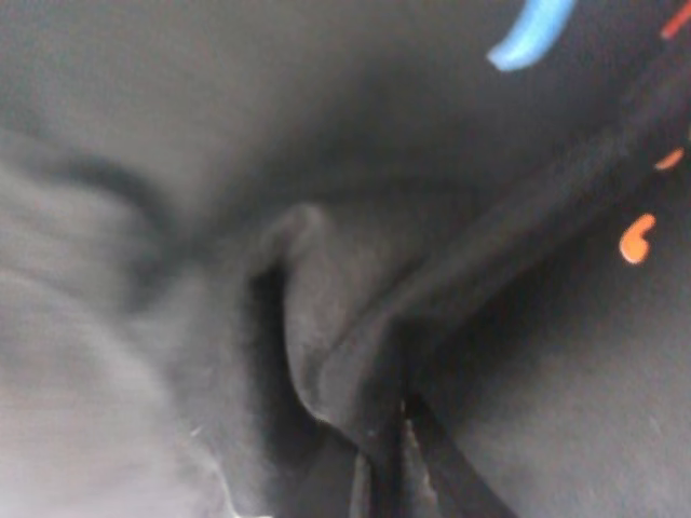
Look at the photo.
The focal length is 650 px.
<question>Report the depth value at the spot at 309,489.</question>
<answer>0.089 meters</answer>
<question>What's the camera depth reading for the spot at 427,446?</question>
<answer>0.099 meters</answer>
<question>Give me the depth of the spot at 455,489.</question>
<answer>0.088 meters</answer>
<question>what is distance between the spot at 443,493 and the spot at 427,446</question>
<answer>0.012 meters</answer>
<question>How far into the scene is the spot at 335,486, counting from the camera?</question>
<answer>0.089 meters</answer>
